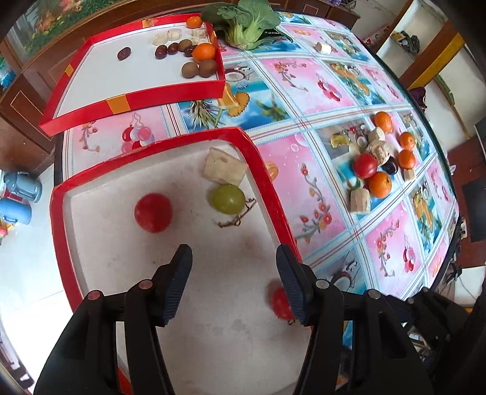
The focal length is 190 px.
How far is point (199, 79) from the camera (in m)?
0.208
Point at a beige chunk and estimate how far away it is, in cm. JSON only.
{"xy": [223, 167], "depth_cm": 15.3}
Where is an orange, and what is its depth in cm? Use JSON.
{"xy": [380, 183], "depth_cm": 17.9}
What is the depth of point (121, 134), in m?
0.181
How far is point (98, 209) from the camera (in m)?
0.151
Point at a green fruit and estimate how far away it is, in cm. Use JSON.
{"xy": [228, 199], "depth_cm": 15.2}
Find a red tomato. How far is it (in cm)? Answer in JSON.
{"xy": [365, 166], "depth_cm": 18.4}
